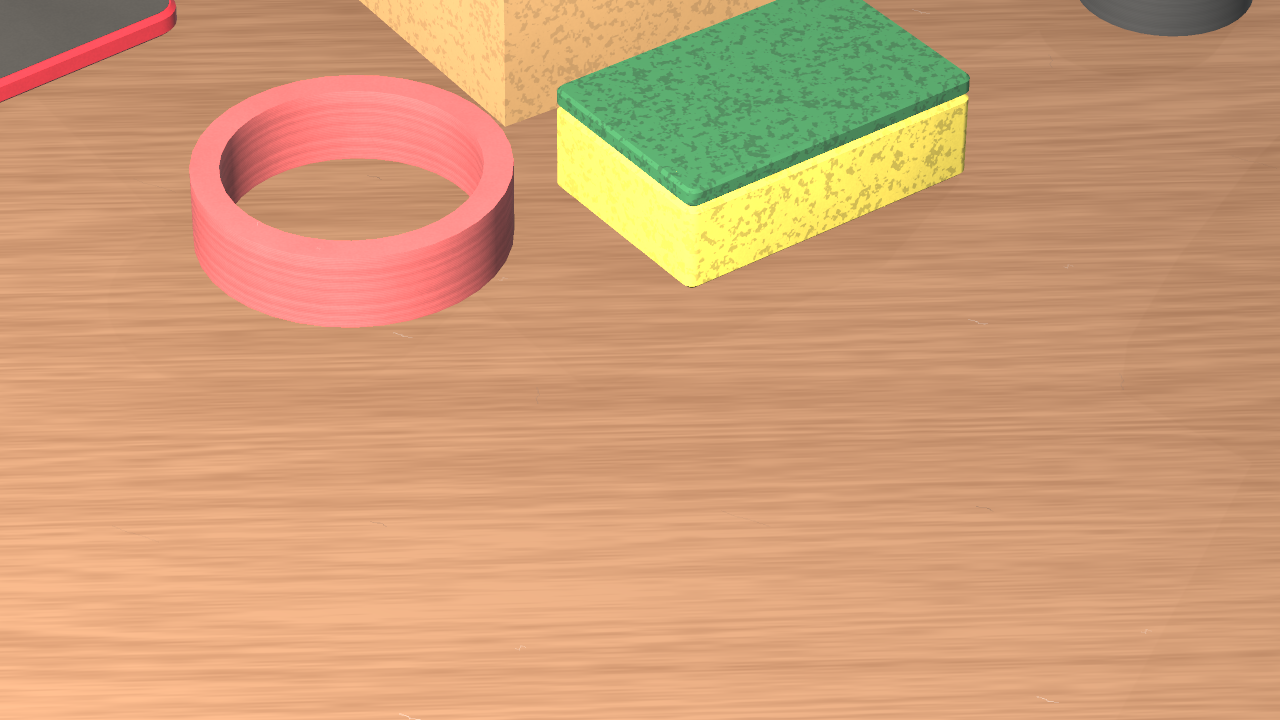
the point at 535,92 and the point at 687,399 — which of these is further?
the point at 535,92

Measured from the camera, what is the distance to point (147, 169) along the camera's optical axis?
137.9 cm

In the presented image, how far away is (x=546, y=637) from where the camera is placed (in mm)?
1210

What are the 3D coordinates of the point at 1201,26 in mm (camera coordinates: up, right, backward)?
(103, 173, -1441)

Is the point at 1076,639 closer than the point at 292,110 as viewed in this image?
Yes

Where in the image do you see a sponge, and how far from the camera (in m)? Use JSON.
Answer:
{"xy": [760, 133], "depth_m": 1.334}

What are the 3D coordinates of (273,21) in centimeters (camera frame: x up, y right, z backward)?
(10.5, -11.3, -144.4)

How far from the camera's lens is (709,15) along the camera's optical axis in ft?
4.672

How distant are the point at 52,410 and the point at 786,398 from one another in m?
0.202

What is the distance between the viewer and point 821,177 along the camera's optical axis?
1.340 metres

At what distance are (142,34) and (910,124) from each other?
24.5 centimetres

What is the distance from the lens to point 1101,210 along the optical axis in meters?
1.366

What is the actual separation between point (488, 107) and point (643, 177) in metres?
0.091

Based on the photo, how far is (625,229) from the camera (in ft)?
4.421

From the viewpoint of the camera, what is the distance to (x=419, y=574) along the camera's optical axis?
4.034 feet

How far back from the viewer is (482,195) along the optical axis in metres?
1.327

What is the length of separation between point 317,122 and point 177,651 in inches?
8.86
